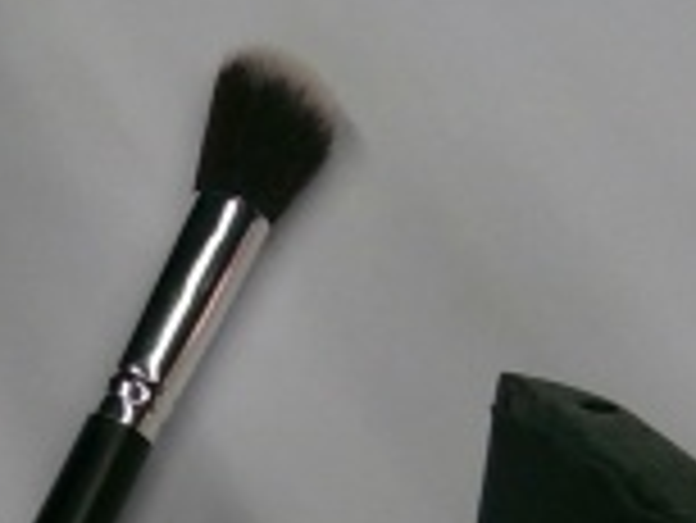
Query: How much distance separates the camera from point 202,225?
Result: 180 millimeters
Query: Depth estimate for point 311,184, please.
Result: 193 millimeters
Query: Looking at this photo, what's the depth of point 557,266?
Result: 189 millimeters
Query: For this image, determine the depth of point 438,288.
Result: 185 millimeters
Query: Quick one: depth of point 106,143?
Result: 194 millimeters
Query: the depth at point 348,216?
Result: 191 millimeters
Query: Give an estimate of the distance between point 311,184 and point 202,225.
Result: 24 millimeters
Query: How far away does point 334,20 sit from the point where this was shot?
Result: 213 millimeters
